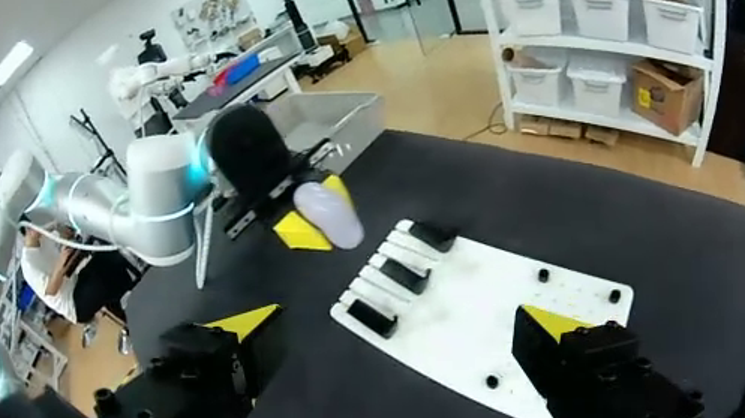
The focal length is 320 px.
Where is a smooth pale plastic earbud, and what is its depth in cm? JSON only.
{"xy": [320, 203], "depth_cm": 20.8}
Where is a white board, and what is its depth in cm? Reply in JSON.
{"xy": [453, 333], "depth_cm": 28.9}
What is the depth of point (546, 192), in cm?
38.9
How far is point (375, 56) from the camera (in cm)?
358.2
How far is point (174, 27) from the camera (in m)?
2.816
